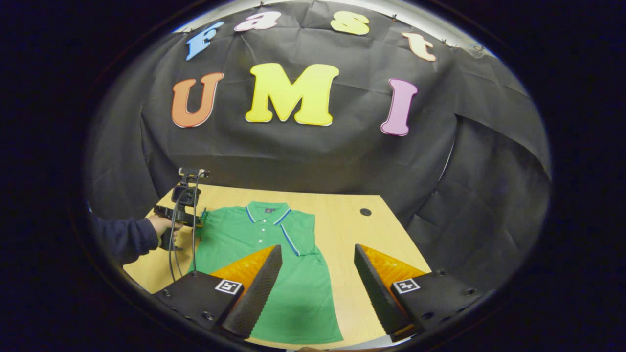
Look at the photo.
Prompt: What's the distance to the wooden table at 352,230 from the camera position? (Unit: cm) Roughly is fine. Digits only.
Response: 55

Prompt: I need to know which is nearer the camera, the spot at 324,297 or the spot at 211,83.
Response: spot at 324,297

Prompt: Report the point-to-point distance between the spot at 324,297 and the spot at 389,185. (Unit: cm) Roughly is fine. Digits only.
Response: 67

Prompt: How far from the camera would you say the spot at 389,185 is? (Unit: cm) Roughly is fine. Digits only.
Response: 76

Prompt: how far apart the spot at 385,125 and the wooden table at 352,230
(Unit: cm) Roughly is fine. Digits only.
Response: 52

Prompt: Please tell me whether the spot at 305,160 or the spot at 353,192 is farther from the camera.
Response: spot at 353,192

